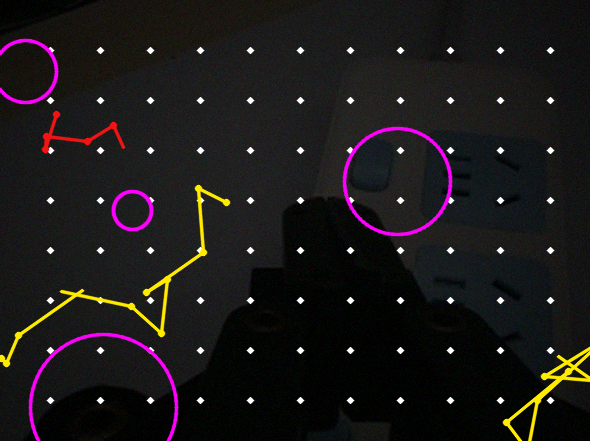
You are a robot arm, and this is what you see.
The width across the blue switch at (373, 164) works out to 0.5 inches.
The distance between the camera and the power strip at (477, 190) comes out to 5.9 inches.
